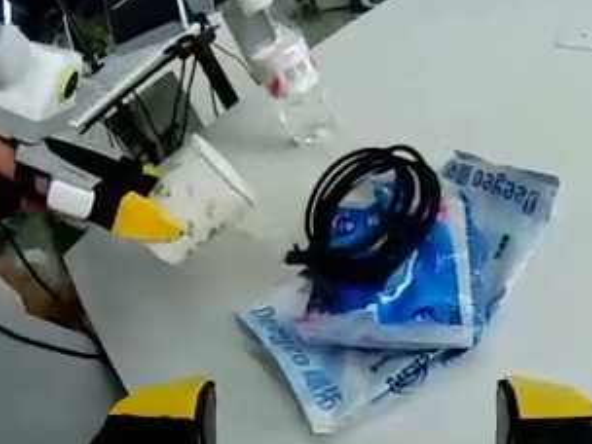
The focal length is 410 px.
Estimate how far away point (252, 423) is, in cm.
21.8
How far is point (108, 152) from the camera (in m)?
0.30
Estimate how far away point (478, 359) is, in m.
0.20
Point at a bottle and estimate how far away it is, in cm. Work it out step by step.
Pixel: (279, 61)
Opposite edges: (255, 80), (310, 52)
Size in the image = √((310 - 255)² + (80 - 52)²) = 62 px
Actual size ≈ 6.4 cm
Depth = focal length × actual size / size in the image = 410 × 6.4 / 62 = 42.3 cm
